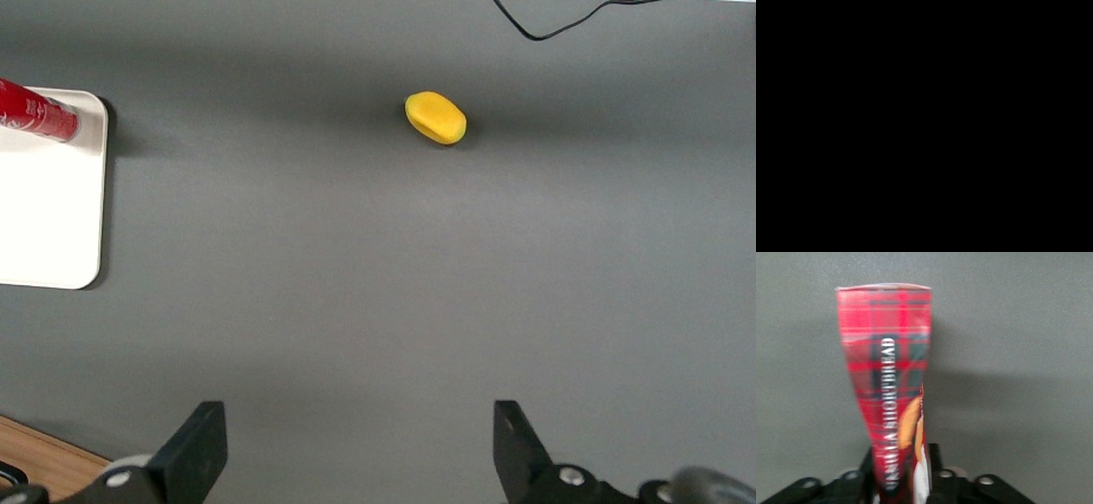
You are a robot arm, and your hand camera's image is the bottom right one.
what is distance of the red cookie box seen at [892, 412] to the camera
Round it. roughly 11 cm
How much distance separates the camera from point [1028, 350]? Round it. roughly 21 cm
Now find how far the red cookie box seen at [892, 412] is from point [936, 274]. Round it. roughly 13 cm
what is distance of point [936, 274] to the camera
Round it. roughly 19 cm
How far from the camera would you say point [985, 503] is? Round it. roughly 10 cm
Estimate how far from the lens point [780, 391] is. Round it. roughly 20 cm
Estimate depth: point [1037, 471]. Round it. roughly 23 cm
